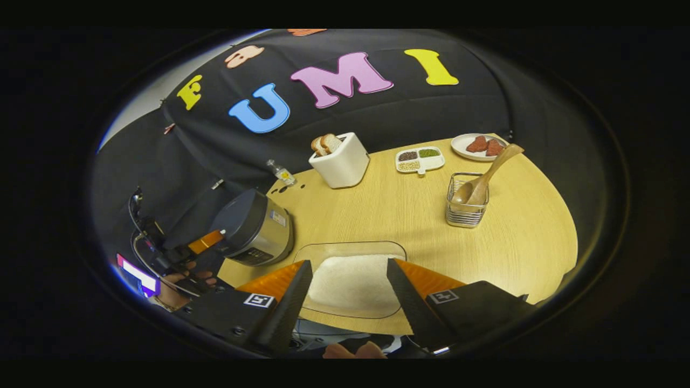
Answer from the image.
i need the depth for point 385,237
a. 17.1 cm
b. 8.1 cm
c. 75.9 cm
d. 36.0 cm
d
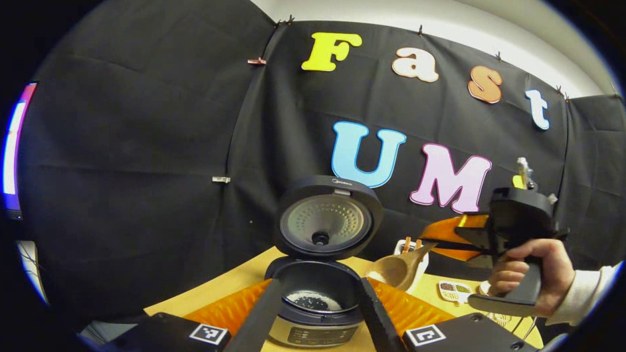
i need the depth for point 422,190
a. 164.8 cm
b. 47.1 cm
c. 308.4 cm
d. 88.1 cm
d
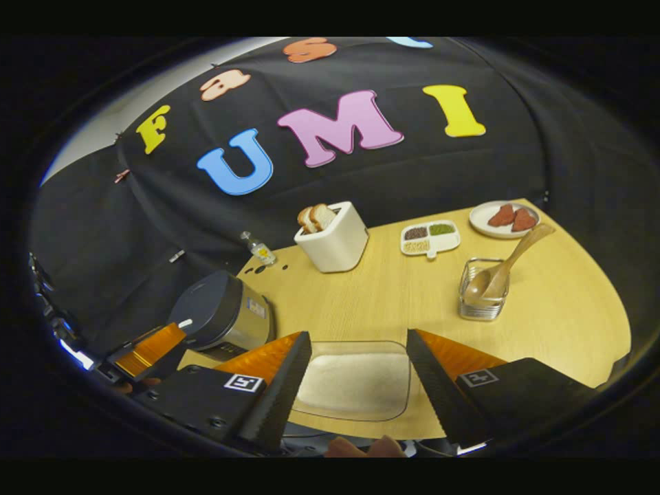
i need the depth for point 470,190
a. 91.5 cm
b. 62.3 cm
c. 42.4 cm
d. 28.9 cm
b
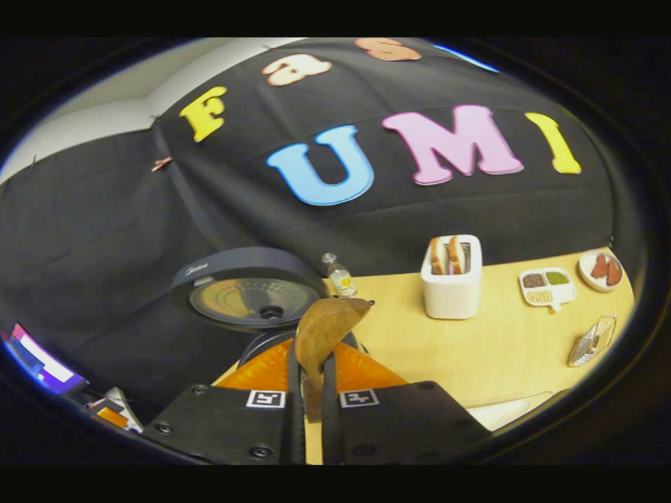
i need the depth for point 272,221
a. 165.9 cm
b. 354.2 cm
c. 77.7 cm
c
